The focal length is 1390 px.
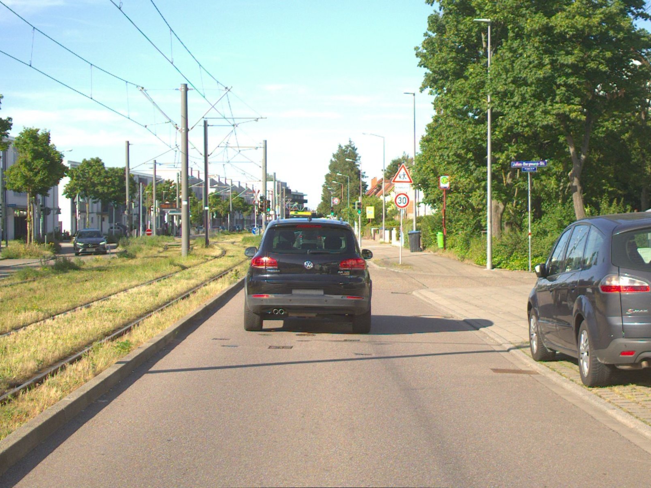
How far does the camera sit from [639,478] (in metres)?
8.63

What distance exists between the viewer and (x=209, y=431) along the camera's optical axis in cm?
1037

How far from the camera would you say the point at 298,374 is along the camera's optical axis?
47.5 ft

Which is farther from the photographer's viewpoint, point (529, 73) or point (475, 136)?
point (475, 136)

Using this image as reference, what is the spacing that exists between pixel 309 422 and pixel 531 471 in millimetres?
2563

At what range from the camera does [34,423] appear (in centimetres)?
1082

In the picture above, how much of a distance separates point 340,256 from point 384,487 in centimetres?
1096

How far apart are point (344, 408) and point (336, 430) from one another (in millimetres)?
1408

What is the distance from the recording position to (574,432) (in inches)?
416

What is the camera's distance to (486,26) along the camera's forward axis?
5044 cm

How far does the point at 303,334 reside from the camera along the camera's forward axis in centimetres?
1984

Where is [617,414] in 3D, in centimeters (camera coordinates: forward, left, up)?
(1161, -243, -141)

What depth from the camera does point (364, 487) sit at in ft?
27.0

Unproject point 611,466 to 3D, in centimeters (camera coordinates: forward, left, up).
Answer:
(908, -187, -144)

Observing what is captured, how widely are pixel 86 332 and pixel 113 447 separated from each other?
9.50m

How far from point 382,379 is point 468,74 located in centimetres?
3731

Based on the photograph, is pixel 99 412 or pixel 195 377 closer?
pixel 99 412

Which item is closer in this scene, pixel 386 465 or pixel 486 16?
pixel 386 465

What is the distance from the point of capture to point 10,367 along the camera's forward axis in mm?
14334

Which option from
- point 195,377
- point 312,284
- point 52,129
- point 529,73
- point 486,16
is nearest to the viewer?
point 195,377

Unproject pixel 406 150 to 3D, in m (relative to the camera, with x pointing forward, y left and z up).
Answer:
(52.22, -3.04, 3.49)

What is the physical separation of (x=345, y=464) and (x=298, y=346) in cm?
906

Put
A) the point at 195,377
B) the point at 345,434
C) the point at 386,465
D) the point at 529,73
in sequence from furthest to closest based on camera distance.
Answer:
1. the point at 529,73
2. the point at 195,377
3. the point at 345,434
4. the point at 386,465
